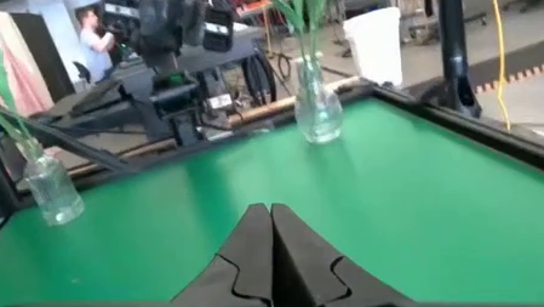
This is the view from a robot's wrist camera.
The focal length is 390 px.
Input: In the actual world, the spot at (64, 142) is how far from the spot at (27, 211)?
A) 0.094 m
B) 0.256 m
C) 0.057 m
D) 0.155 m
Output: D
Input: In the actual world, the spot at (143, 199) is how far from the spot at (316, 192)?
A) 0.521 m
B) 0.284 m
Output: B
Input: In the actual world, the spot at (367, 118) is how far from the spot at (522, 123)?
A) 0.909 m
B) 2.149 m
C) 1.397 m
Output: B
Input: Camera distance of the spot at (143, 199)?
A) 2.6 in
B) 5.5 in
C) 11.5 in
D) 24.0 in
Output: D
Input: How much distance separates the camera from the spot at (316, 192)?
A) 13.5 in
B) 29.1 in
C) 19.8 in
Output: C
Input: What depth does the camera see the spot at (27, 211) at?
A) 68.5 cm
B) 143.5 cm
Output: A
